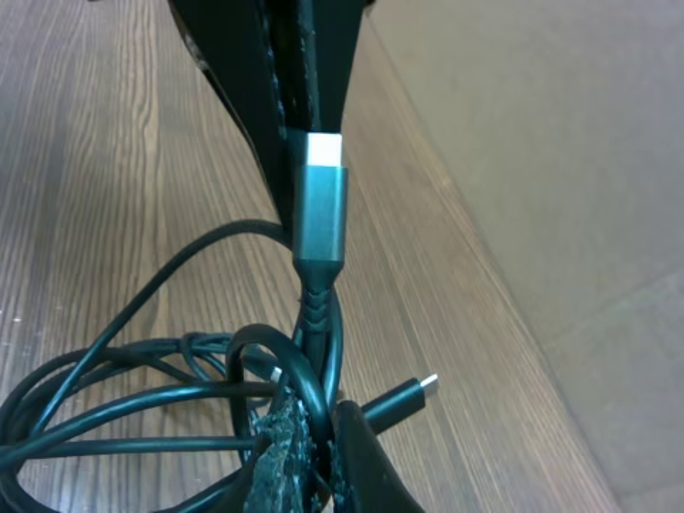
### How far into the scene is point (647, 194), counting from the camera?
approximately 42.3 centimetres

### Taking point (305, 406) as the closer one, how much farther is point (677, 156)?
approximately 31.7 centimetres

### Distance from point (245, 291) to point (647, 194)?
approximately 36.7 centimetres

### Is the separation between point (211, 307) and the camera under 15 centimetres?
no

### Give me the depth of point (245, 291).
approximately 35.3 centimetres

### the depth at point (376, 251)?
approximately 45.8 centimetres

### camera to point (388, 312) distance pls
approximately 41.4 centimetres

